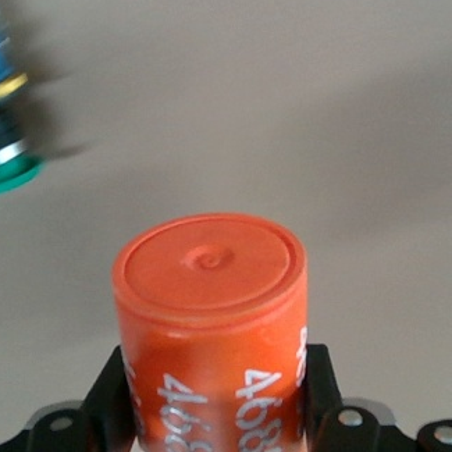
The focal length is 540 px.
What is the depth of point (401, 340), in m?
0.319
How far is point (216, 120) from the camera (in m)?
0.252
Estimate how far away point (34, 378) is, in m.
0.305
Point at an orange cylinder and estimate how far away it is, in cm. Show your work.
Position in the image: (210, 287)
Edges: (123, 355), (305, 355)
Apparent size = 305 - 123 = 182 px
Real size ~ 4.3 cm
Distance = focal length * real size / apparent size = 540 * 4.3 / 182 = 12.8 cm
